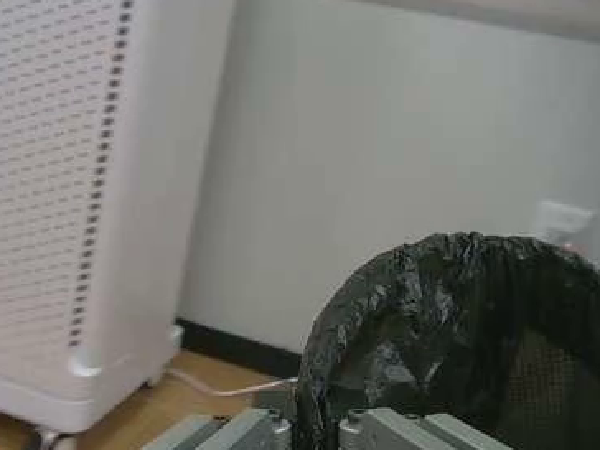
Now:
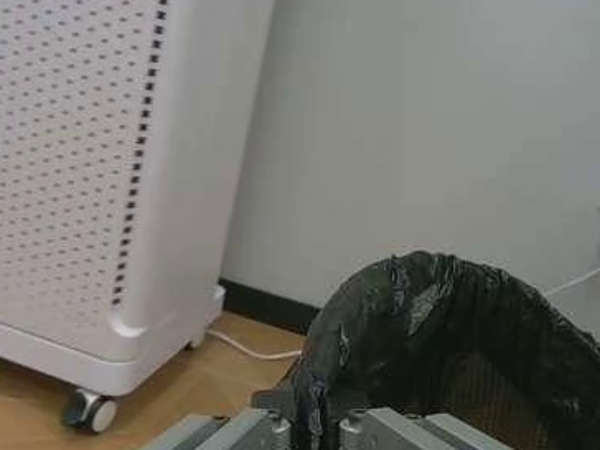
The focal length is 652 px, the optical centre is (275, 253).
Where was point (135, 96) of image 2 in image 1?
[91, 154]
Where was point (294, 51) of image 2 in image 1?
[246, 105]
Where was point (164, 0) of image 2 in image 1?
[117, 69]
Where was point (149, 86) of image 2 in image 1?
[103, 146]
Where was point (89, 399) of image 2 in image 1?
[48, 437]
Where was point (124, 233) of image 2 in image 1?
[81, 279]
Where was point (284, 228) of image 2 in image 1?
[238, 270]
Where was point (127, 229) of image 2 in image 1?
[84, 276]
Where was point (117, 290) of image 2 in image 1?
[74, 333]
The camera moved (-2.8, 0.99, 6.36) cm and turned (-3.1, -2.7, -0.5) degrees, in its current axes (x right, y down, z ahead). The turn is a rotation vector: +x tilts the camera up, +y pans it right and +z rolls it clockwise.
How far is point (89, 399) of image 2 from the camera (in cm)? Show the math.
In image 1: (48, 437)
Lens distortion: small
Without the rotation = (48, 437) rotated by (3.1, 2.7, 0.5) degrees = (83, 395)
Shift in x = 83 - 89 = -6 px, too small to triangulate
Depth ~ 75.4 cm
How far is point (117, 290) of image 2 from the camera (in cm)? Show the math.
In image 1: (74, 333)
Lens distortion: small
Without the rotation = (74, 333) rotated by (3.1, 2.7, 0.5) degrees = (108, 295)
Shift in x = 108 - 117 = -9 px, too small to triangulate
Depth ~ 72.5 cm
